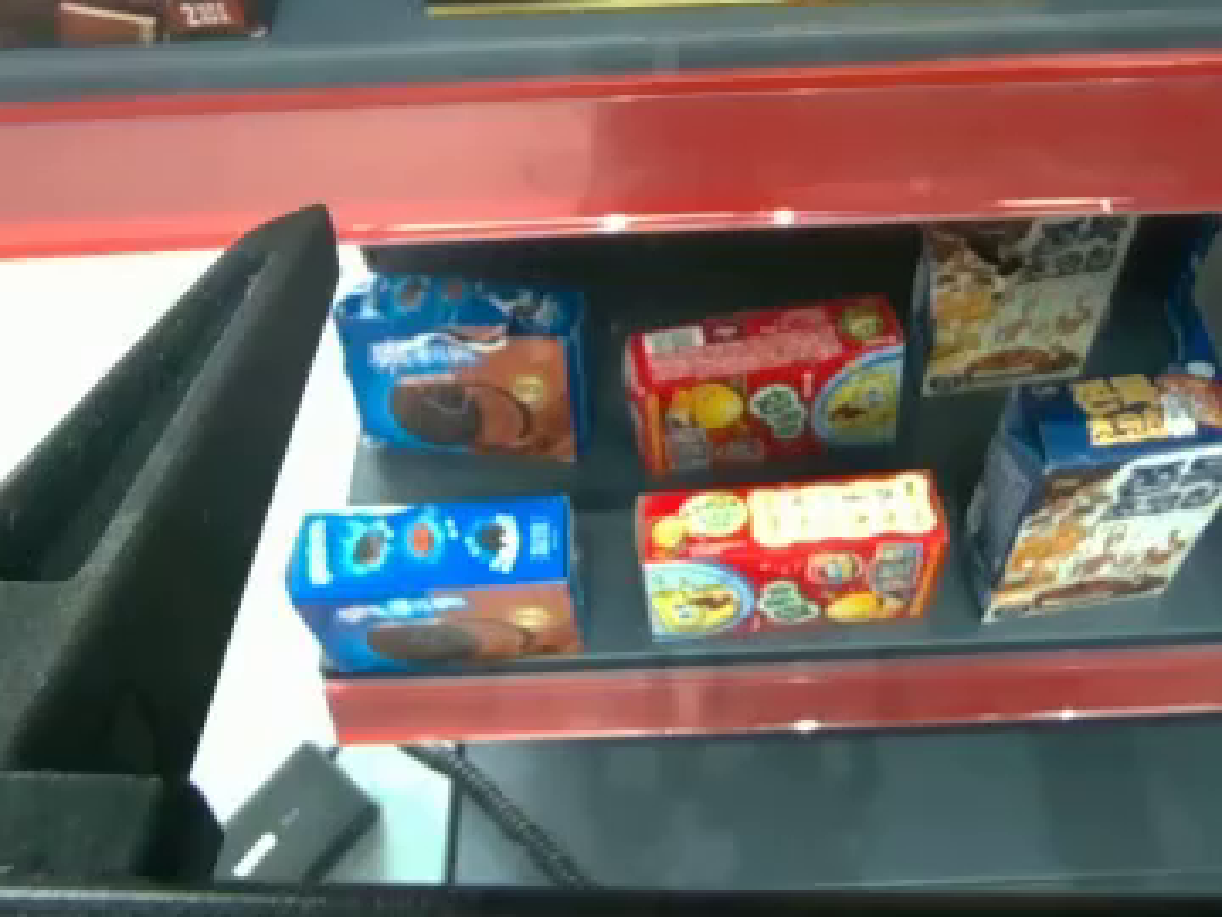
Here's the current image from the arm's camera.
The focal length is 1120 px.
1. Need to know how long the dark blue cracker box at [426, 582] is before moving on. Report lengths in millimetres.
Approx. 130 millimetres
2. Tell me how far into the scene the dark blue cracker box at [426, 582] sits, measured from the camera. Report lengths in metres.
Approx. 0.509 metres
